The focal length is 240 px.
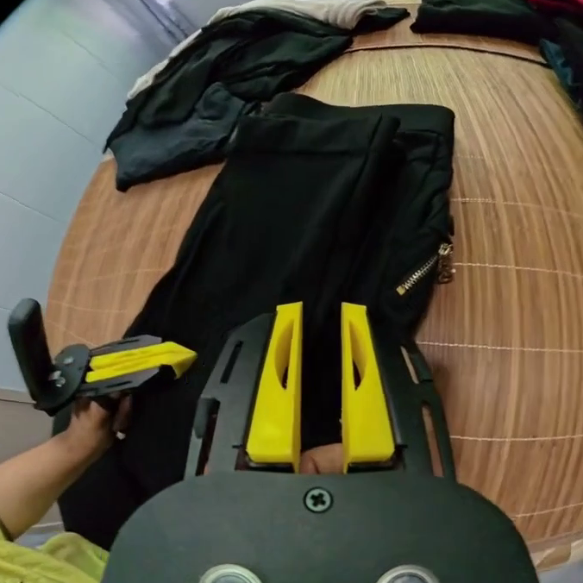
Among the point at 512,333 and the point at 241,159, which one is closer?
the point at 512,333

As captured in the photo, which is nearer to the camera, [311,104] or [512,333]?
[512,333]

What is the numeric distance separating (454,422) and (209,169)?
1.523ft

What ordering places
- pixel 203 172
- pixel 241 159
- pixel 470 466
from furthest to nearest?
pixel 203 172
pixel 241 159
pixel 470 466

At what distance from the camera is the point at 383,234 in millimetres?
167

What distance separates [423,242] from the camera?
0.145 metres

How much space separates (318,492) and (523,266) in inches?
8.74

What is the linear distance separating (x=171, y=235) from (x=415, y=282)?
35.6 centimetres

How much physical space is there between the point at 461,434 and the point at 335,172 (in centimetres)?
23.1

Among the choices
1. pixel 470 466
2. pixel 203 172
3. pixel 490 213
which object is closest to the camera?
pixel 470 466

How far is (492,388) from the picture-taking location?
12.8 centimetres

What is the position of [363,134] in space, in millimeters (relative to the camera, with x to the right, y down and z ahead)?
(58, -139, 183)

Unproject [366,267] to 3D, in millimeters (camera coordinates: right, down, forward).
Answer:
(54, -18, 170)

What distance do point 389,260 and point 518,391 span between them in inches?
5.64

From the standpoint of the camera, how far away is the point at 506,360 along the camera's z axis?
129 millimetres

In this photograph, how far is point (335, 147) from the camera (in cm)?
19.6

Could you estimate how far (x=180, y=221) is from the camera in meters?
0.360

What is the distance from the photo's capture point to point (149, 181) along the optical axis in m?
0.485

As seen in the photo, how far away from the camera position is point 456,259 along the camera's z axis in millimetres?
171

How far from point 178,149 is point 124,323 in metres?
0.318

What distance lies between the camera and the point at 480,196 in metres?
0.175

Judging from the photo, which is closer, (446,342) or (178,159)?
(446,342)

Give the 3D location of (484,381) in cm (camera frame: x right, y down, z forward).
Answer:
(14.1, 6.4, 13.3)
